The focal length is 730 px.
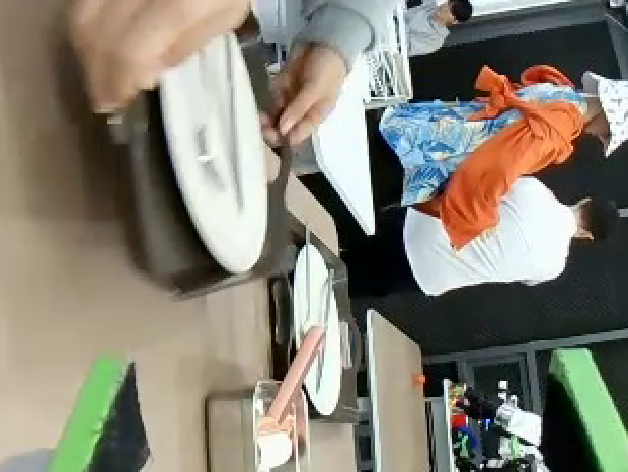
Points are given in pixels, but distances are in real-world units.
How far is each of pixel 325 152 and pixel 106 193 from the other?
94.5 cm

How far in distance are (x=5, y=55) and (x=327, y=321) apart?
2.515 feet

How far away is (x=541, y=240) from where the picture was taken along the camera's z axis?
7.388ft

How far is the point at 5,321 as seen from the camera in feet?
1.414

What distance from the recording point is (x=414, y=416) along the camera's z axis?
108.11 inches

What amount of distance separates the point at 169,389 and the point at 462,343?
3.726 metres

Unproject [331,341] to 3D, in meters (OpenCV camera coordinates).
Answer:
(0.026, 0.166, 1.149)

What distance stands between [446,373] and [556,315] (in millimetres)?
713

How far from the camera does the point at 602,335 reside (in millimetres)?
3914

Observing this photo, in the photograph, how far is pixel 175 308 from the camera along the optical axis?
673 millimetres

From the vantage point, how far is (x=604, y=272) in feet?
13.014

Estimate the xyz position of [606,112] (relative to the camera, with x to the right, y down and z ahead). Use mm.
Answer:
(902, -370, 2123)

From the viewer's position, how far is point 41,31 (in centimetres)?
49.9

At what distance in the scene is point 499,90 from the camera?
89.43 inches

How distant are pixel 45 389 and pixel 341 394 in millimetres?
777

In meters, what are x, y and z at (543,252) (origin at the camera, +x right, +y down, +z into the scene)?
(0.727, 0.059, 2.260)

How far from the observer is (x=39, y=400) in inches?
17.82

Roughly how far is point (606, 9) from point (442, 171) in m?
2.533
